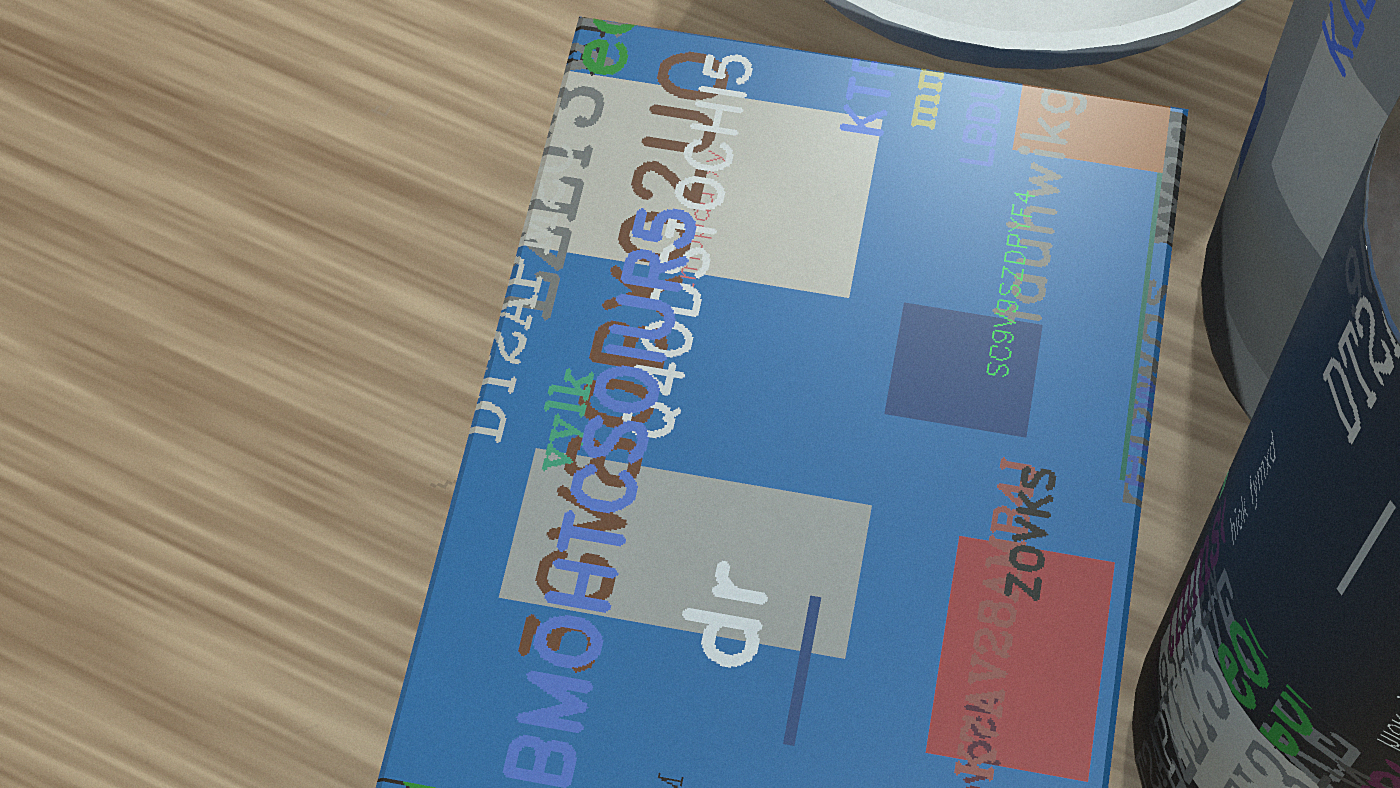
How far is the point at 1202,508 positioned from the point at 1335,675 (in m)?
0.09

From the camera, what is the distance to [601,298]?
0.975 feet

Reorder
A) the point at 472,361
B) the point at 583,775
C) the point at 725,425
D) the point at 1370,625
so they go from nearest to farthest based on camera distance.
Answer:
the point at 1370,625, the point at 583,775, the point at 725,425, the point at 472,361

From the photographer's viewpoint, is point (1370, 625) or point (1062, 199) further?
point (1062, 199)

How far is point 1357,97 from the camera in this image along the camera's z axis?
0.26 metres

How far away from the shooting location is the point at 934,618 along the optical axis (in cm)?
27.7

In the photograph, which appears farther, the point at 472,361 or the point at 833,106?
the point at 472,361

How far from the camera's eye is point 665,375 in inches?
11.51

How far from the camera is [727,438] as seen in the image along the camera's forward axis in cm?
28.8

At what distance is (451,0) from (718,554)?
0.12 meters

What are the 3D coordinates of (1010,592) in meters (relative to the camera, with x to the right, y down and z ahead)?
(0.037, 0.023, 0.279)

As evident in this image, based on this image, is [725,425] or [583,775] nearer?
[583,775]

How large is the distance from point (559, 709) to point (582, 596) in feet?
0.05

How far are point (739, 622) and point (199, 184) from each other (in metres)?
0.12

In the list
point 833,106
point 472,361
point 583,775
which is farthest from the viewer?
point 472,361

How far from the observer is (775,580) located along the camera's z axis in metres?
0.28

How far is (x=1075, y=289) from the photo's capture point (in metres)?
0.30

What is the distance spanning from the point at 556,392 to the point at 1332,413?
112mm

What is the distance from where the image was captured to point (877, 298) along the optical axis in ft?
0.97

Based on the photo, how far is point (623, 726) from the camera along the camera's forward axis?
0.891 feet

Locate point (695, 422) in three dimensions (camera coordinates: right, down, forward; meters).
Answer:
(-0.001, 0.004, 0.289)

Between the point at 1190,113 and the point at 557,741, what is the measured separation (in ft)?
0.48

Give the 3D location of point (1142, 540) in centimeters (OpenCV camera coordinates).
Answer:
(6.0, 2.0, 32.2)
